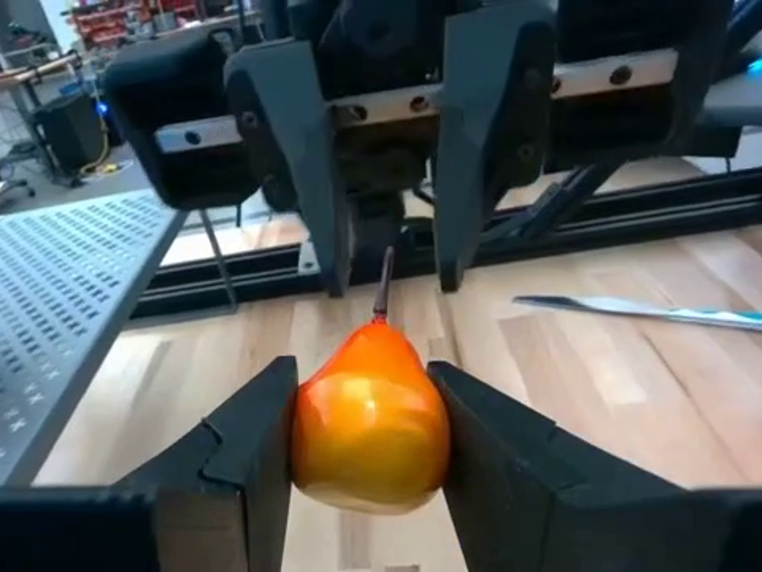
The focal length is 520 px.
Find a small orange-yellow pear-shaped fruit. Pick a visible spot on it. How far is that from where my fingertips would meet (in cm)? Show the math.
Where the fingertips would meet: at (363, 380), depth: about 11.0 cm
Small orange-yellow pear-shaped fruit: at (369, 439), depth: about 8.2 cm
Ahead = object depth - fingertip depth = 8.2 - 11.0 = -2.8 cm
Right of the fingertips: about -0.2 cm
Down from the fingertips: about 0.5 cm
Total distance = sqrt(ahead^2 + right^2 + down^2) = sqrt((-2.8)^2 + (-0.2)^2 + 0.5^2) = 2.9 cm
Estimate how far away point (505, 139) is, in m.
0.156
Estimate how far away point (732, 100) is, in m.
0.527
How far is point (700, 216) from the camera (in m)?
0.456
